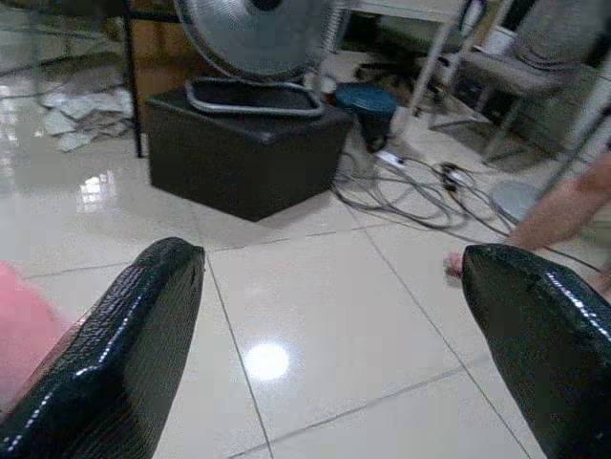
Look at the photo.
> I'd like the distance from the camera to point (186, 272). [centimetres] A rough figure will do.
Approx. 9 centimetres
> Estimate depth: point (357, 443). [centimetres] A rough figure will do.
Approx. 77 centimetres
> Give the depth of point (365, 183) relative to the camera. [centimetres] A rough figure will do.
Approx. 140 centimetres
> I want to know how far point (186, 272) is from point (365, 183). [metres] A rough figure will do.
Approx. 1.35 metres
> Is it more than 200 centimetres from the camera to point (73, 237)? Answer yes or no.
No
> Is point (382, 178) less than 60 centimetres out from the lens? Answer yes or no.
No
